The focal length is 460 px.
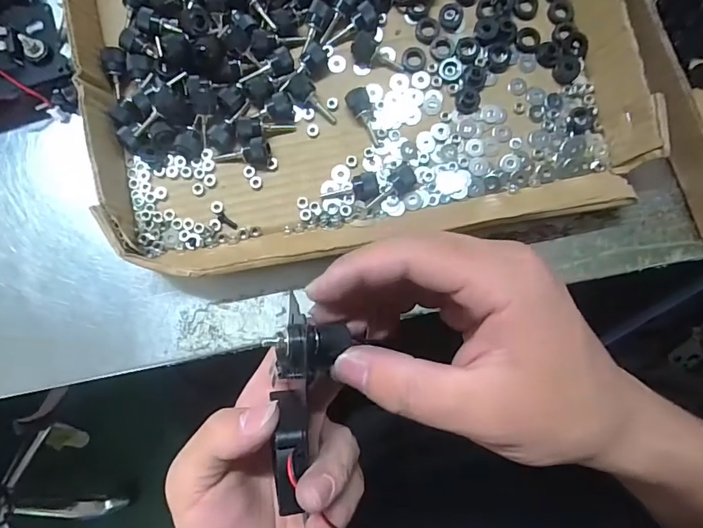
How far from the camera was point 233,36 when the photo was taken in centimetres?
27.4

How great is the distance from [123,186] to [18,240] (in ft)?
0.255

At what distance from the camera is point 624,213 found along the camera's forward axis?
0.298 meters

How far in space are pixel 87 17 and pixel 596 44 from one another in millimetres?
312

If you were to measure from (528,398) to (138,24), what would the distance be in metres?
0.295

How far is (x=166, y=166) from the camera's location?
286mm

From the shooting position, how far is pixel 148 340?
0.285 m

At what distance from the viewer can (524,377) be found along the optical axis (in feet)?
0.554

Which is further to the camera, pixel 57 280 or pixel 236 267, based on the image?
pixel 57 280

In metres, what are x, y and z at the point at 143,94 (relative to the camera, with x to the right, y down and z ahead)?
(-0.123, -0.100, 0.271)

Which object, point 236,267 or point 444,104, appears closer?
point 236,267

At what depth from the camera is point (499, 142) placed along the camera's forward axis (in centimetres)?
29.4

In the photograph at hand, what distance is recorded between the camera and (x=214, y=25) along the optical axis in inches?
11.19

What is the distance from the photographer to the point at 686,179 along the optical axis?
291 mm

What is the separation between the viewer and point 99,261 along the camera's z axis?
29.0 centimetres

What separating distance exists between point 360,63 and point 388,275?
0.586ft

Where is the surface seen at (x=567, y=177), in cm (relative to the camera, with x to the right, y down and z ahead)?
(13.5, -5.4, 29.1)

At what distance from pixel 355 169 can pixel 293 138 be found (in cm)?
4.4

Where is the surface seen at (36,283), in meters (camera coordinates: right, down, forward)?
(-0.197, 0.012, 0.284)

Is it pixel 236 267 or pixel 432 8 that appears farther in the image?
pixel 432 8

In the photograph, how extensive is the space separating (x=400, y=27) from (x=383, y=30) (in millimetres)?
11
